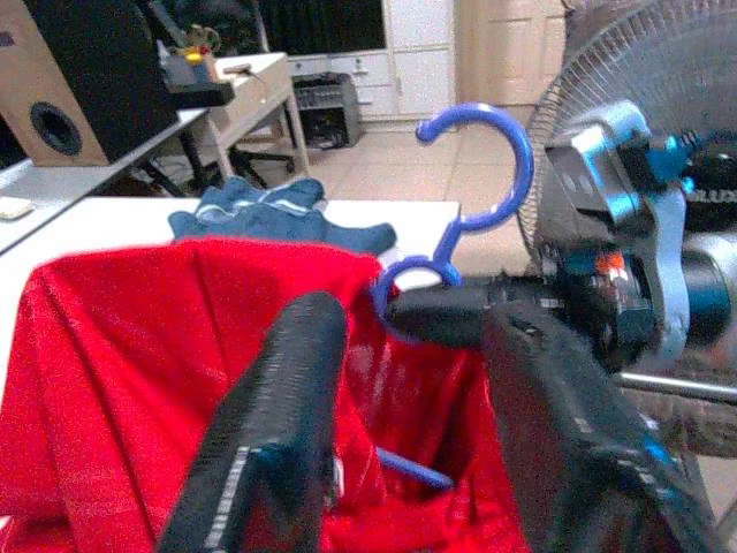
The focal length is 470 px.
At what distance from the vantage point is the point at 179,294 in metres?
0.217

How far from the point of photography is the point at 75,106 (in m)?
0.890

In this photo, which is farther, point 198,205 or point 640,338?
point 198,205

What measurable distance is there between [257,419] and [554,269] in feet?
0.587

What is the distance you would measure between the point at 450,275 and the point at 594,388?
15.3cm

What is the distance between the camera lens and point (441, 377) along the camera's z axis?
249mm

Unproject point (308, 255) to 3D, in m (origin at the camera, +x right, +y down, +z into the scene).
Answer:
(-0.029, -0.010, 0.213)

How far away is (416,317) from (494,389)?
12.2 cm

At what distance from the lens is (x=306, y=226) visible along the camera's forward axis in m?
0.658

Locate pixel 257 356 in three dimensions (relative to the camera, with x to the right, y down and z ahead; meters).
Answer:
(-0.018, 0.012, 0.073)

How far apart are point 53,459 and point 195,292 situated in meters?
0.105

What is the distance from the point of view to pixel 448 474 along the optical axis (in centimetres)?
26.5

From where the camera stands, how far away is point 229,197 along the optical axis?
76.4 centimetres

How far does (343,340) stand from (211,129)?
4.068 ft

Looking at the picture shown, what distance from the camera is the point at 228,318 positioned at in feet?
0.721

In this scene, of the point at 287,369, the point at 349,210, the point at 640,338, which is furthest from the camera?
the point at 349,210

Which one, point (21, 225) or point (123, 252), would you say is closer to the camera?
point (123, 252)

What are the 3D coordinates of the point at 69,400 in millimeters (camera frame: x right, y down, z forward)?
(-139, 57, 214)

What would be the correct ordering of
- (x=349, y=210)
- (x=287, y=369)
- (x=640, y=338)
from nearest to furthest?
(x=287, y=369) → (x=640, y=338) → (x=349, y=210)

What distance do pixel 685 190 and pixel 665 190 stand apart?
0.035 ft

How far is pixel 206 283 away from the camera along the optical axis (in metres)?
0.216

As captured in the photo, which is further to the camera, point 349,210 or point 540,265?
point 349,210

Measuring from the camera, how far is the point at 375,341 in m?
0.239
